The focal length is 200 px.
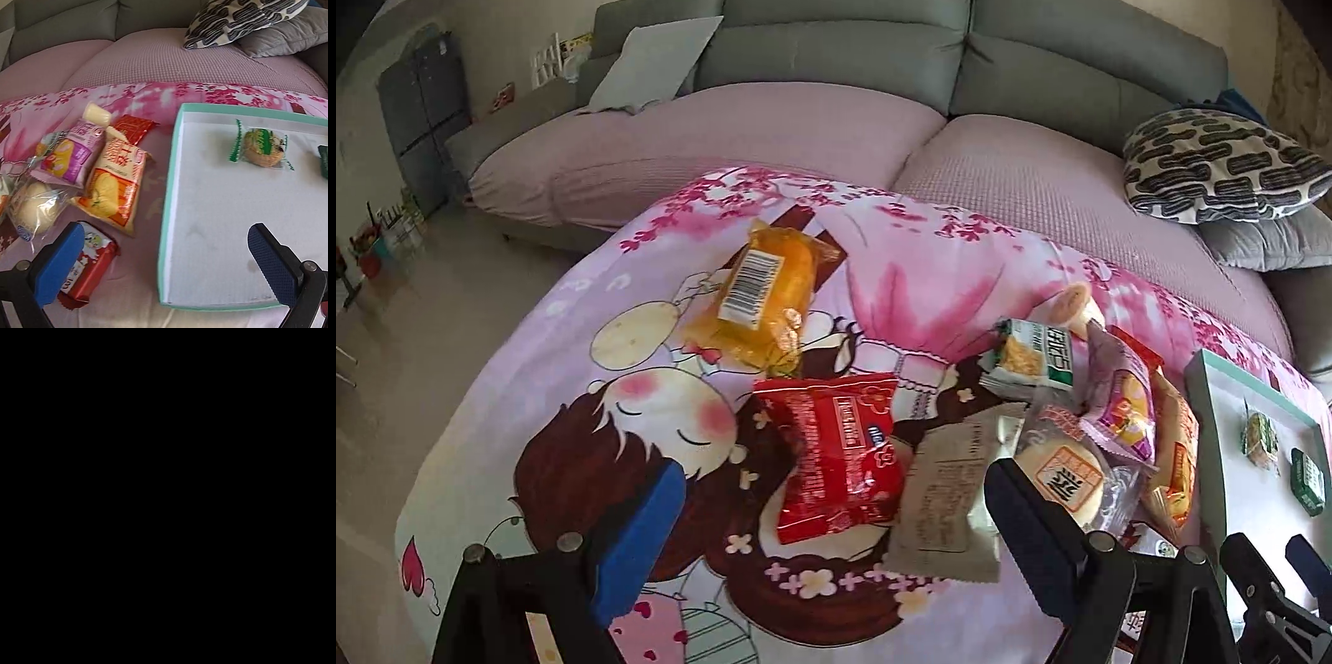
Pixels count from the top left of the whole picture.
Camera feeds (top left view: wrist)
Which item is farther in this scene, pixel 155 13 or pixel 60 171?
pixel 155 13

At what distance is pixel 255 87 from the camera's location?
328 millimetres

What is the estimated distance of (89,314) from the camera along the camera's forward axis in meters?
0.124

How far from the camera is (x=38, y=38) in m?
0.761

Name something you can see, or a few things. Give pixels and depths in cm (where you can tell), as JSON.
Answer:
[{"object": "purple packet", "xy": [76, 158], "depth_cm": 18.0}, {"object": "green-edged wrapper", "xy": [262, 149], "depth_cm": 19.9}, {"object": "pink cartoon-print cloth", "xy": [148, 196], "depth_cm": 20.0}, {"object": "yellow-orange bag", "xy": [114, 190], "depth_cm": 16.9}, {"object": "shallow teal-rimmed box", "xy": [169, 196], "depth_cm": 16.7}, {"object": "clear-wrapped bun", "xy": [39, 208]}]

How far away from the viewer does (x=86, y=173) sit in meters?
0.182

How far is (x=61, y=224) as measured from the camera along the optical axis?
18.3cm

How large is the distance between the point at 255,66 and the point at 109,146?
0.393 metres

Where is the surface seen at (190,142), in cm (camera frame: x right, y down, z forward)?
(3.3, -2.7, 24.2)

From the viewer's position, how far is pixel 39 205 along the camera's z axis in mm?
154

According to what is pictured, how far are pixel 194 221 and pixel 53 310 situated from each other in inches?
6.41

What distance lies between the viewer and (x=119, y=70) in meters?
0.424

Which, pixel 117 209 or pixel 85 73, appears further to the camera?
pixel 85 73

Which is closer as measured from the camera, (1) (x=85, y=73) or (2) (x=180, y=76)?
(2) (x=180, y=76)

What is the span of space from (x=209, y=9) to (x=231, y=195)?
504 millimetres

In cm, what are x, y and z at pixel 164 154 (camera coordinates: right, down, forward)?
(0.1, -1.2, 23.7)

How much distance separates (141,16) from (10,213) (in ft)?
3.021

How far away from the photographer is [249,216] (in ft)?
0.569
